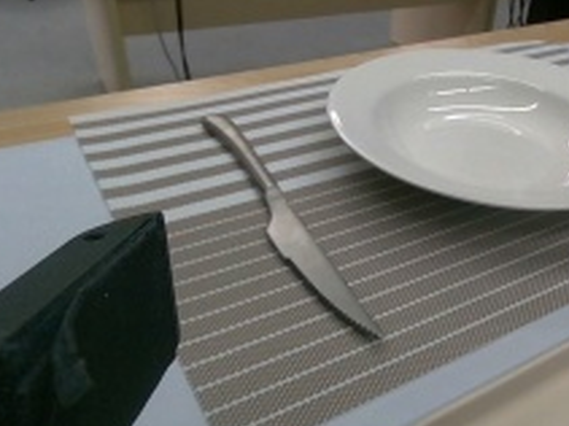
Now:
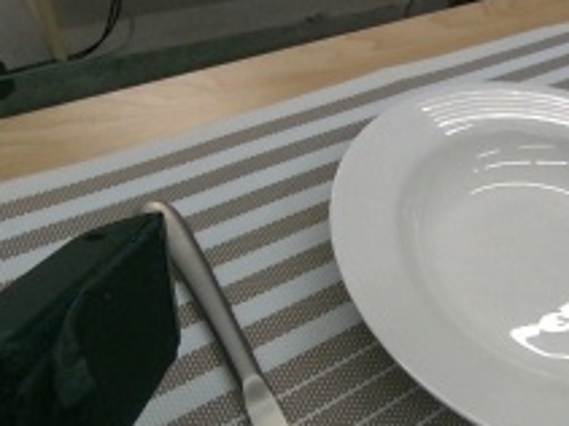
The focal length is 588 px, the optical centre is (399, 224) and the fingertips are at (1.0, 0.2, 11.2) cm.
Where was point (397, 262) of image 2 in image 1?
[369, 129]
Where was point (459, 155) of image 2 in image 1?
[417, 88]
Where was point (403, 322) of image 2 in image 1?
[380, 154]
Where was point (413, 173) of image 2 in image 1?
[384, 96]
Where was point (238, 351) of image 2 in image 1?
[266, 182]
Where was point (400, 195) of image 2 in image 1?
[376, 105]
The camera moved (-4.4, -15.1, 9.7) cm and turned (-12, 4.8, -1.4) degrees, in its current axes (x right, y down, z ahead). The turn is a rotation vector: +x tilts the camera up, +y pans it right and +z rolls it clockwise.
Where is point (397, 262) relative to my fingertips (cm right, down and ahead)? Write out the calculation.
Same point in image 1: (369, 129)
Lens distortion: small
Corrected for the turn = (369, 129) rotated by (12, -4.8, 1.4) degrees = (320, -7)
Shift in y = -7 - 262 = -269 px
Pixels from centre = -7 - 224 = -231 px
Depth = (focal length * move down - pixels from centre * move ahead) / shift = (588 * (-15.1) - (-231) * 9.7) / (-269) = (-8878.8 - (-2240.7)) / (-269) = -6638.1 / (-269) = 24.7 cm
Right of the camera = (x - centre x) * depth / focal length = (397 - 399) * 24.7 / 588 = -0.1 cm
Down from the camera = (y - centre y) * depth / focal length = (262 - 224) * 24.7 / 588 = 1.6 cm
Offset = (right, down, depth) - fingertips = (-0.1, 1.6, 24.7) - (1.0, 0.2, 11.2) = (-1.1, 1.4, 13.5) cm
Between the fingers? no
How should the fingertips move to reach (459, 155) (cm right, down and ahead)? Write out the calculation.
Same point in image 1: (417, 88)
Lens distortion: small
Corrected for the turn = (417, 88) rotated by (12, -4.8, 1.4) degrees = (372, -51)
Shift in y = -51 - 155 = -206 px
Pixels from centre = -51 - 224 = -275 px
Depth = (focal length * move down - pixels from centre * move ahead) / shift = (588 * (-15.1) - (-275) * 9.7) / (-206) = (-8878.8 - (-2667.5)) / (-206) = -6211.3 / (-206) = 30.2 cm
Right of the camera = (x - centre x) * depth / focal length = (459 - 399) * 30.2 / 588 = 3.1 cm
Down from the camera = (y - centre y) * depth / focal length = (155 - 224) * 30.2 / 588 = -3.5 cm
Offset = (right, down, depth) - fingertips = (3.1, -3.5, 30.2) - (1.0, 0.2, 11.2) = (2.1, -3.7, 19.0) cm
Between the fingers? no
